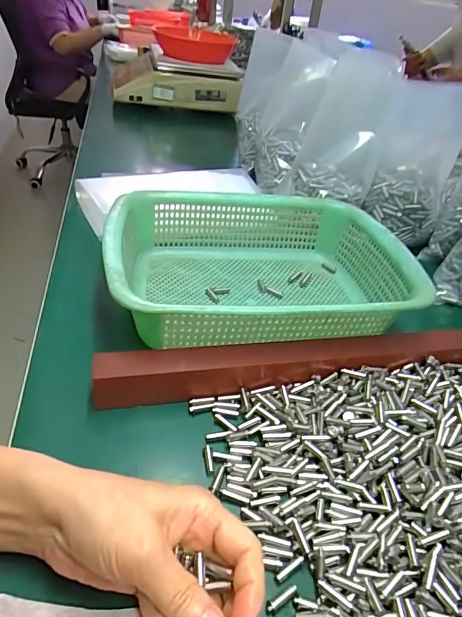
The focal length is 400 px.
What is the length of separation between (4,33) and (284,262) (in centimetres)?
174.2

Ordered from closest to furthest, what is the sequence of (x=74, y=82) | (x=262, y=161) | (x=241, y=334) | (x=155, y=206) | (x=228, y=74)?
(x=241, y=334)
(x=155, y=206)
(x=262, y=161)
(x=228, y=74)
(x=74, y=82)

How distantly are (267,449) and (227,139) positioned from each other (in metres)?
0.929

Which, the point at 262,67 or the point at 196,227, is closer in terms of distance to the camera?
the point at 196,227

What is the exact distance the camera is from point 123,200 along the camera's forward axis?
0.427 m

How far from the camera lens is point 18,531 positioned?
0.213 metres

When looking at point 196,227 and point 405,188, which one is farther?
point 405,188

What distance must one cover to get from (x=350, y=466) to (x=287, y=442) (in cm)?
4.8

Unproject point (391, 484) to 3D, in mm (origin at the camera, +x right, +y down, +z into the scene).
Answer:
(114, 125, 288)

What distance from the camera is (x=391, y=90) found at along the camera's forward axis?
0.518 metres

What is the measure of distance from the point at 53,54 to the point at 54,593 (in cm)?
232.6

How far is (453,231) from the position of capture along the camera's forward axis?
551 mm

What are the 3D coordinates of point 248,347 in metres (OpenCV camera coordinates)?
(0.015, 0.033, 0.344)

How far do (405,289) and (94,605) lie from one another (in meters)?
0.343

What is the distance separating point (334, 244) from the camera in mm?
516

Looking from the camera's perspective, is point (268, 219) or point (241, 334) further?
point (268, 219)

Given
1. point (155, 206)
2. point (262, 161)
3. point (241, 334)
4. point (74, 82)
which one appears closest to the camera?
point (241, 334)

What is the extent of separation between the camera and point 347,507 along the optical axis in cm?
27.8

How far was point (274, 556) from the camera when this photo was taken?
24.8 cm

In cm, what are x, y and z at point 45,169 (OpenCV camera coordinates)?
(-110.1, -82.3, 240.6)

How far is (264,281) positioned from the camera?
492mm

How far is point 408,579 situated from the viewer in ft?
0.811

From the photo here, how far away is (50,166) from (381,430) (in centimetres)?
257.8
